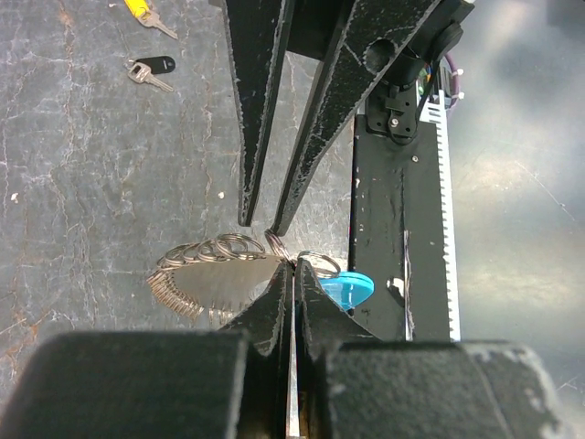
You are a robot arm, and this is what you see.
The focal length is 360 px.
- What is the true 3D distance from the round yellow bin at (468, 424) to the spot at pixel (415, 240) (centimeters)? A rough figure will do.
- I don't see the round yellow bin anywhere in the frame.
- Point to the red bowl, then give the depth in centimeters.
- I can't answer that: there isn't a red bowl in the photo.
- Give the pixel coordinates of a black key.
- (154, 69)
